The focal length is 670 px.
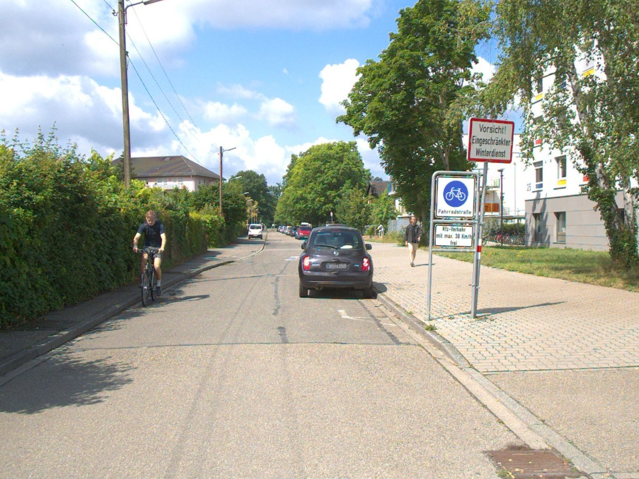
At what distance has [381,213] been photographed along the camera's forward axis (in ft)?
217

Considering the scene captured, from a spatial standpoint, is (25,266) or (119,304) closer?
(25,266)

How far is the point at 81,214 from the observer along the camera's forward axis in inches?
506

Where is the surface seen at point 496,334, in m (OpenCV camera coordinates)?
(2.27, 1.16, 8.62)

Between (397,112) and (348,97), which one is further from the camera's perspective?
(348,97)

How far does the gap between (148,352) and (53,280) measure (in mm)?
4583

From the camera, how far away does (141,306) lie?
1339cm

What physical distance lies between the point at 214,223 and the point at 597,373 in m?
42.2

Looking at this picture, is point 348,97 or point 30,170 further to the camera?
point 348,97

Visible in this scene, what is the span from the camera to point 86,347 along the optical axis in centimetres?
858

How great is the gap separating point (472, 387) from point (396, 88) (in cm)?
2966

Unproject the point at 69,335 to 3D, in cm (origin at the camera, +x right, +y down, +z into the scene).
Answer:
(-350, 128, 928)

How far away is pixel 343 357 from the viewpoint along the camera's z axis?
7636 millimetres

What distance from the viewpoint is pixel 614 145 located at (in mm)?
13110

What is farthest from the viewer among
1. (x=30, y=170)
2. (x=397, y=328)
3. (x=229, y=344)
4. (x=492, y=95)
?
(x=492, y=95)

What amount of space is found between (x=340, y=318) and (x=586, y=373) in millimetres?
4749

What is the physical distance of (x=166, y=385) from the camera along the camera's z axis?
6.47 m

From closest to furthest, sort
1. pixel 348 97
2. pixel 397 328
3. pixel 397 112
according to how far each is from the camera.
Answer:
pixel 397 328 < pixel 397 112 < pixel 348 97

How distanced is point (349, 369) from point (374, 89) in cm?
3086

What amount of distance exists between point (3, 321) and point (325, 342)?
15.6ft

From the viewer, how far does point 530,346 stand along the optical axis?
805 centimetres

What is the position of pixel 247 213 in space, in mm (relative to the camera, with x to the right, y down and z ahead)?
(-6845, -2387, 63084)

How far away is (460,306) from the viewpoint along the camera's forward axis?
37.7 feet
